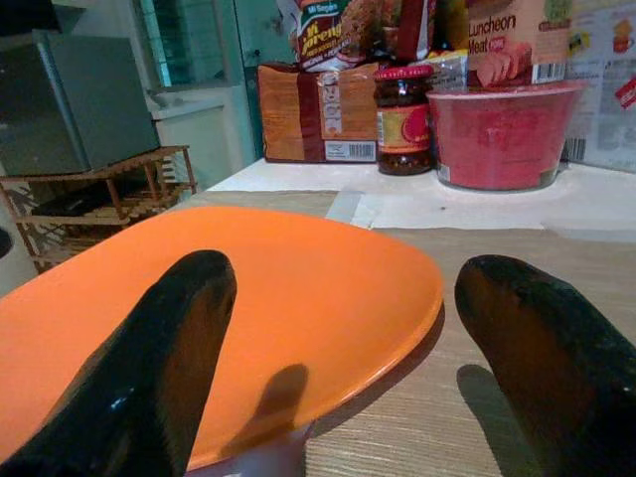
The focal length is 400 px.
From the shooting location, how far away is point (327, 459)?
127 millimetres

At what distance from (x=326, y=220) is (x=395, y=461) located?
173 millimetres

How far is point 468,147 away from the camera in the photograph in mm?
350

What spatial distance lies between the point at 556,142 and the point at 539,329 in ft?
1.08

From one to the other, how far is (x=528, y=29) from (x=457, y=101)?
7.1cm

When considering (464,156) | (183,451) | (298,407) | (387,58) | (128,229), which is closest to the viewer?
(183,451)

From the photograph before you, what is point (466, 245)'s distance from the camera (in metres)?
0.26

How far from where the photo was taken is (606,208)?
29.8 centimetres

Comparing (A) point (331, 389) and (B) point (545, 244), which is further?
(B) point (545, 244)

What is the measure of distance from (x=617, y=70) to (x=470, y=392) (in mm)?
358

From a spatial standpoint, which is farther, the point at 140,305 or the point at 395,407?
the point at 395,407

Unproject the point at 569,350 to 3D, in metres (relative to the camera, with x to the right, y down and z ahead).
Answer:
(0.041, 0.019, 0.064)

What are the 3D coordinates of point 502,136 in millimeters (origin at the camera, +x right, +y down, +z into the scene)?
(155, -81, 330)

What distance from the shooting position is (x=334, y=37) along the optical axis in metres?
0.47

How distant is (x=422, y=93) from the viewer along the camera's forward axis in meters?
0.41

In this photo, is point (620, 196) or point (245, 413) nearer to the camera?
point (245, 413)

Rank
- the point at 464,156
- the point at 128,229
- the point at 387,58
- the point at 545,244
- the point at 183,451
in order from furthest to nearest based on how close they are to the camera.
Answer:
the point at 387,58 → the point at 464,156 → the point at 128,229 → the point at 545,244 → the point at 183,451

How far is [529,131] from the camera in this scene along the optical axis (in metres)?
0.33

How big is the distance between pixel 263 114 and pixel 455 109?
0.27m

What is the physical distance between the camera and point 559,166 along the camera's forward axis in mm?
413

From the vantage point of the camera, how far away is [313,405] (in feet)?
0.44

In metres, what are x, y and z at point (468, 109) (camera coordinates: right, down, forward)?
(0.128, -0.105, 0.334)
